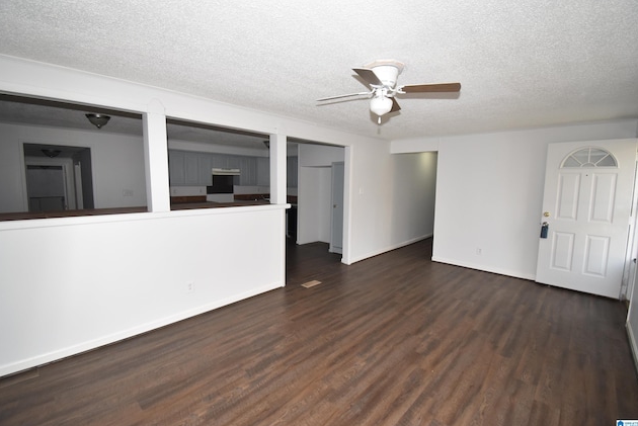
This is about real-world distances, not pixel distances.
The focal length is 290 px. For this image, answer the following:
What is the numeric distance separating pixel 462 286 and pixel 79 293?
183 inches

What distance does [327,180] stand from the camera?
23.5ft

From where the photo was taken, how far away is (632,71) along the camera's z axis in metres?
2.17

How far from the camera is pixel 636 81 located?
2.38 metres

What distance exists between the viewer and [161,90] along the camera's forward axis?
2.87 meters

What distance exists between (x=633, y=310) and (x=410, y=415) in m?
2.86

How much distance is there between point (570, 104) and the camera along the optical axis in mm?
3096

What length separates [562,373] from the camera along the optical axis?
7.89 ft

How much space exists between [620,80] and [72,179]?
31.2 feet

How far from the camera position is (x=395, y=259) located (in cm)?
581

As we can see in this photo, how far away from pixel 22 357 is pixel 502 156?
637 cm

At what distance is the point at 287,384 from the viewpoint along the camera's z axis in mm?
2234

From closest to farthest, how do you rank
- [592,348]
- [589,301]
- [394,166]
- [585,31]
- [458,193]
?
[585,31], [592,348], [589,301], [458,193], [394,166]

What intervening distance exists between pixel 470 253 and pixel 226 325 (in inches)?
173

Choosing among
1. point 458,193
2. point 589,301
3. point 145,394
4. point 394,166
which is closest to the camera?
point 145,394

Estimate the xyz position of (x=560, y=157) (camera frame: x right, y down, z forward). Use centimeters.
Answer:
(349, -80, 418)

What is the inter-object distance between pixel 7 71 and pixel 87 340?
2257mm

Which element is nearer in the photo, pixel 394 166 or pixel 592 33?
pixel 592 33

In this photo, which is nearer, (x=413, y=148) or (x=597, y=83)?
(x=597, y=83)

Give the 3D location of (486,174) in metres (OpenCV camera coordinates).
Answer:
(2.92, -0.67, 5.03)

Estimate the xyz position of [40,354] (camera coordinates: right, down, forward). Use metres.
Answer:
(-2.32, 1.18, 2.38)

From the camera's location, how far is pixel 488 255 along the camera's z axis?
5078 mm
